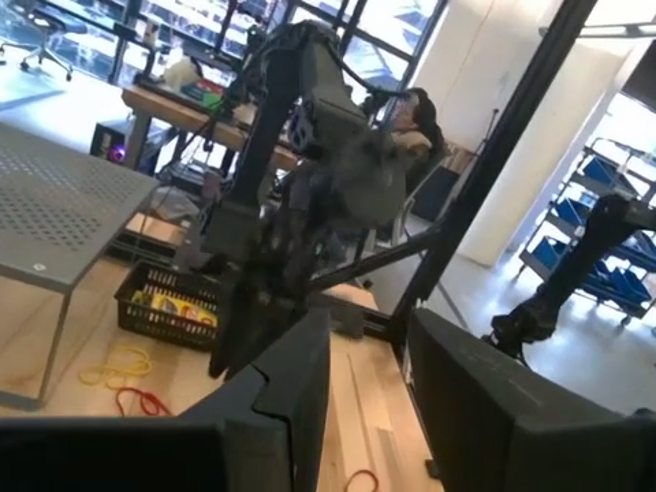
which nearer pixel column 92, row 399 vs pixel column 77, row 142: pixel column 92, row 399
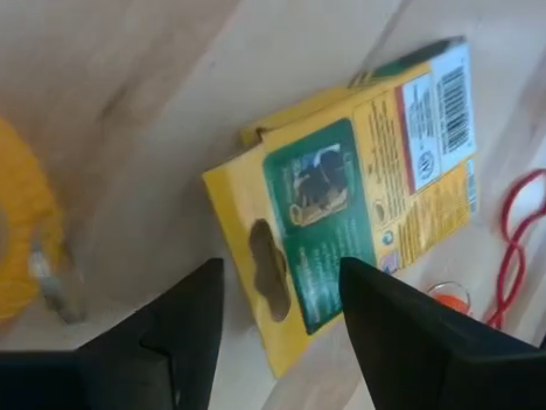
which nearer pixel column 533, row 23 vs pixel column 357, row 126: pixel column 357, row 126
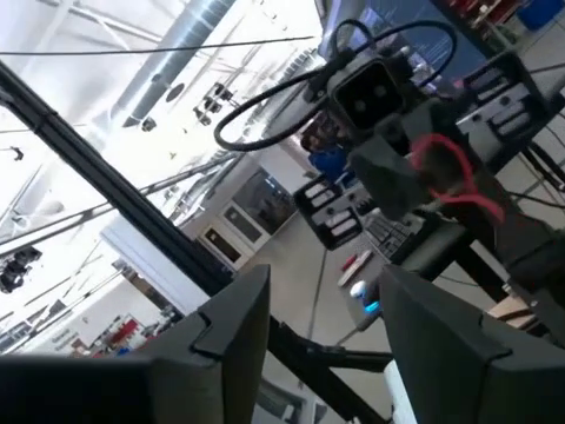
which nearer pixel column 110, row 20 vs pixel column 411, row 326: pixel column 411, row 326
